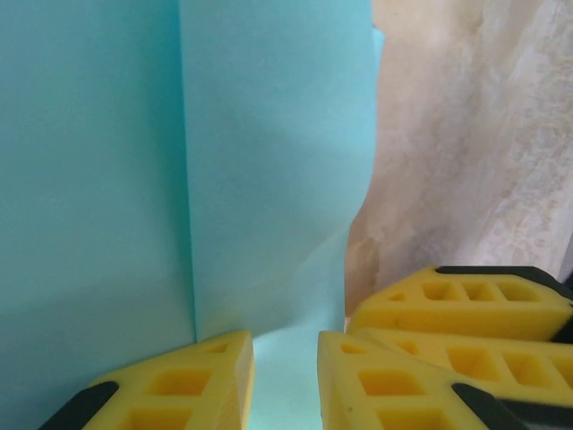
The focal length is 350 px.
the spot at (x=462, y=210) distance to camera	169 millimetres
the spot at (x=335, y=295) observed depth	107 millimetres
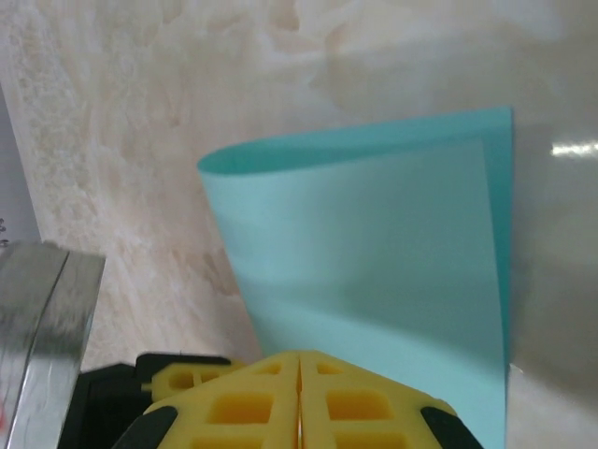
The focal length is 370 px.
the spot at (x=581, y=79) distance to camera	68 millimetres
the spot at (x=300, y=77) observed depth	115 millimetres
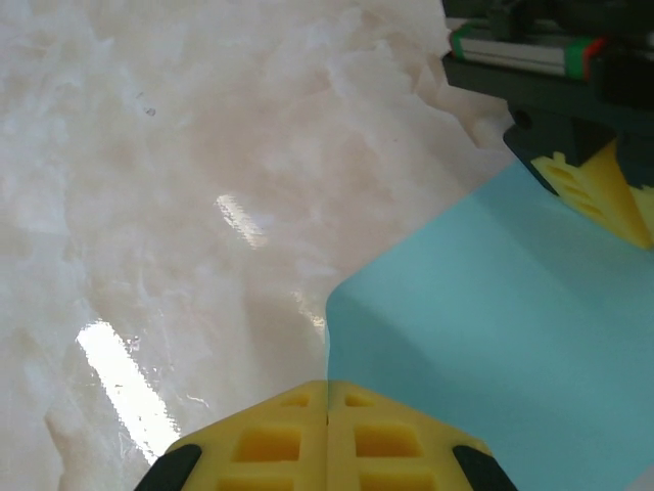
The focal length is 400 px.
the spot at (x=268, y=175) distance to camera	155 millimetres
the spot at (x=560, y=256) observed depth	140 millimetres
